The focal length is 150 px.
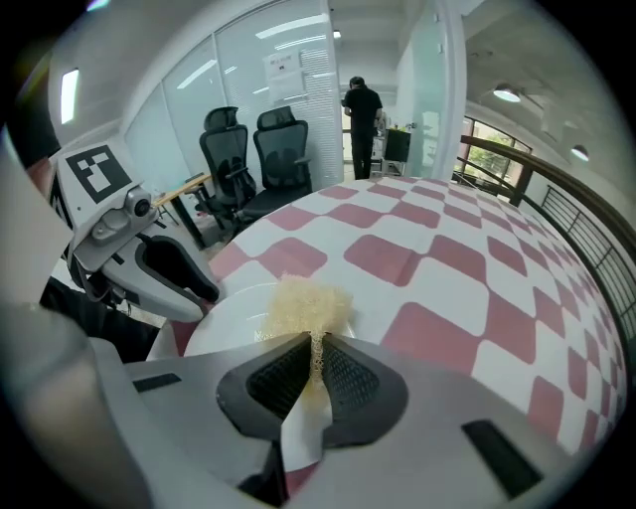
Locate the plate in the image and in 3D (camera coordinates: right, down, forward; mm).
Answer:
(234, 323), at (-81, 64, 125)

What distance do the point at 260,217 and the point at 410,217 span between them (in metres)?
1.040

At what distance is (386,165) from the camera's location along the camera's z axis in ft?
7.928

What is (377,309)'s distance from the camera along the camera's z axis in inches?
5.01

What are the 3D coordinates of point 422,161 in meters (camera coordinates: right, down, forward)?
(1.206, -1.107, 1.351)

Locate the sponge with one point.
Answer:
(310, 304)

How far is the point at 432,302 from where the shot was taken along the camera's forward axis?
0.399 feet

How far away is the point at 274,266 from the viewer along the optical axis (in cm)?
18.1

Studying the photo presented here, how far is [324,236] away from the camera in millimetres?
216

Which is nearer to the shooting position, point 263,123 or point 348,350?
point 348,350

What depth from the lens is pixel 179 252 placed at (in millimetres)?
132

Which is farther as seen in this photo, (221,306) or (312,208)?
(312,208)

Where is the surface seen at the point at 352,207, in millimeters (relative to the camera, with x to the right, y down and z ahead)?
(64, -94, 272)

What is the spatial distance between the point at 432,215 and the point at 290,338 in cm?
29.8

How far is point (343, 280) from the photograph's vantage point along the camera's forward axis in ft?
0.508

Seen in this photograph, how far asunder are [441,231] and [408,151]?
2518 millimetres

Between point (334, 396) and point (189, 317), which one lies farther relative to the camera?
point (189, 317)

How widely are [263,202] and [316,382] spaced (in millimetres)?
1260

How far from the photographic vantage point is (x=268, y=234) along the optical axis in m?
0.239
